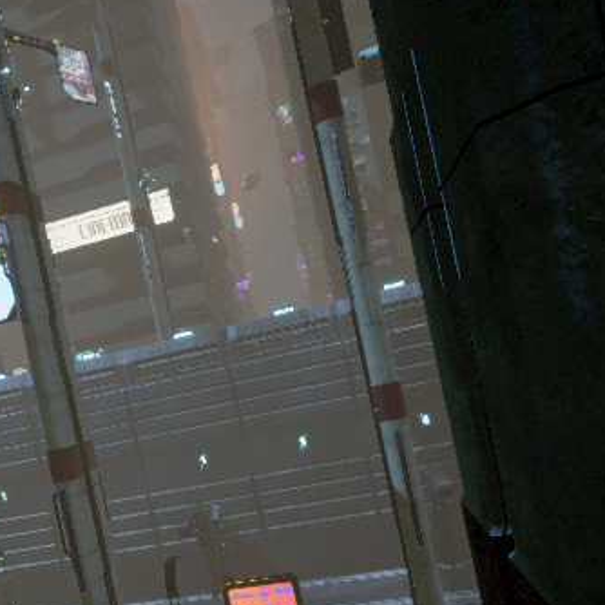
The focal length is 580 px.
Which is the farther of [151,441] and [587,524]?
[151,441]

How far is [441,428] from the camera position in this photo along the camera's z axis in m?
29.8

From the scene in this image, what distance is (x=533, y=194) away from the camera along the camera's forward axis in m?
2.12

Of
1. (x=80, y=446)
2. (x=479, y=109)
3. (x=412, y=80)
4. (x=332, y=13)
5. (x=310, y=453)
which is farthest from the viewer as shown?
(x=310, y=453)

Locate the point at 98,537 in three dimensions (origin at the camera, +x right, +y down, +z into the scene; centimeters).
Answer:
(-700, 807, 1818)

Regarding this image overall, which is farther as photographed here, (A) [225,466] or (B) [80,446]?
(A) [225,466]

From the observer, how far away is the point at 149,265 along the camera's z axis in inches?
1333

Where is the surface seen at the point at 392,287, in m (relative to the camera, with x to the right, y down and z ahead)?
(4.47, -0.57, 32.36)

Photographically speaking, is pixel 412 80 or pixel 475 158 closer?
pixel 475 158

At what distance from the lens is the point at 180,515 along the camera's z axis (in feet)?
97.5

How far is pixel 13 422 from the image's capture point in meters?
30.6

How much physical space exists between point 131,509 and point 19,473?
7079 millimetres

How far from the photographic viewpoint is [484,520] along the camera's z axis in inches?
131

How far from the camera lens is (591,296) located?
2025 mm

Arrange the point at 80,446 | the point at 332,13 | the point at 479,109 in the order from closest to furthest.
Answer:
the point at 479,109 → the point at 80,446 → the point at 332,13

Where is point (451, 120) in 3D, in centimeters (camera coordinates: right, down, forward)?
(56, -69, 255)

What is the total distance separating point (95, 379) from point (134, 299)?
12.3m

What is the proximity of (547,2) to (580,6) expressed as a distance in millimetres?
94

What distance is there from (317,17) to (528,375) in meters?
18.5

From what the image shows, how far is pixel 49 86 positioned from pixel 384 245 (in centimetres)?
2813

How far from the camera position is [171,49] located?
2147 inches

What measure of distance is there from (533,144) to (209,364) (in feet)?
97.2

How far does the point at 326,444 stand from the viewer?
29.9m
